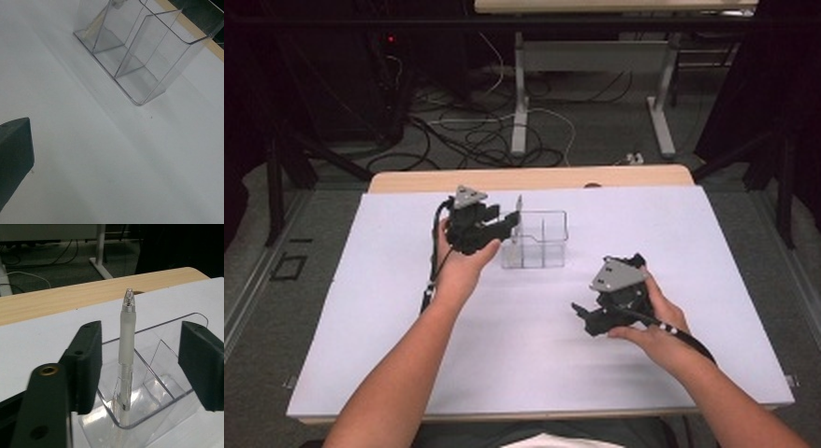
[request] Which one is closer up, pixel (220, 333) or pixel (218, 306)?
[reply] pixel (220, 333)
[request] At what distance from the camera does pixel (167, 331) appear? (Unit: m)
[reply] 0.187
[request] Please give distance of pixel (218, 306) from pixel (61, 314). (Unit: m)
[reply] 0.303
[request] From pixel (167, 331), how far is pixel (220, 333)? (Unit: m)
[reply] 0.200
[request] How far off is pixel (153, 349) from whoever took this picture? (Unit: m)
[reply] 0.191
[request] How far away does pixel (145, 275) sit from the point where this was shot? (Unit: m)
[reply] 0.491
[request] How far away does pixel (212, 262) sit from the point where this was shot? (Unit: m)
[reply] 0.962
